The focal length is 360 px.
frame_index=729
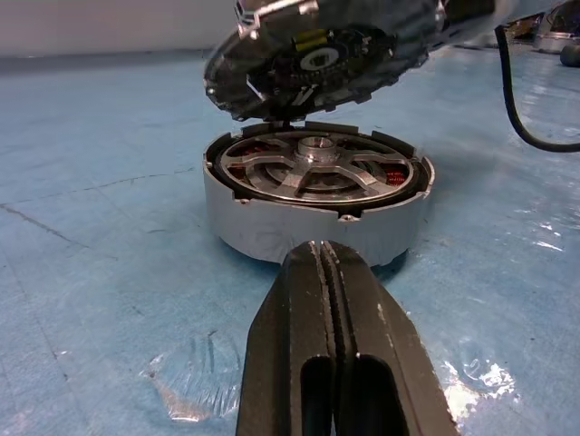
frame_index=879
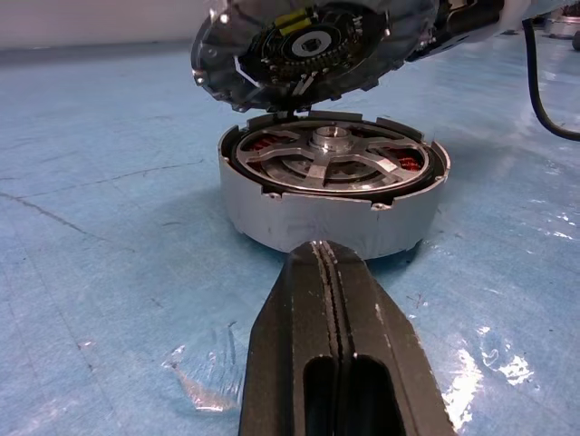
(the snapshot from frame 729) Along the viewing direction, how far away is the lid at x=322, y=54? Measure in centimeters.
roughly 12.2cm
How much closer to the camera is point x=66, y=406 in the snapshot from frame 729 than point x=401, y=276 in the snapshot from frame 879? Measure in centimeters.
4.7cm
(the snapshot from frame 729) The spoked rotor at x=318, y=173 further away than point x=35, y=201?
no
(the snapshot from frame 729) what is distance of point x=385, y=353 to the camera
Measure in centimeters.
roughly 6.0cm
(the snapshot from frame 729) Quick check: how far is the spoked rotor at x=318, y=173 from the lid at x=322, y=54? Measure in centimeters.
roughly 4.4cm
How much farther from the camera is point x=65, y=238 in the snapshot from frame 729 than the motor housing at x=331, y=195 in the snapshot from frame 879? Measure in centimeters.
3.6cm
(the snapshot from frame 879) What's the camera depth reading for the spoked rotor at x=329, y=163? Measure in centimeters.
roughly 13.6cm
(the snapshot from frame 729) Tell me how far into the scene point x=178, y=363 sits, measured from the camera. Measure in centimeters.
roughly 10.3cm
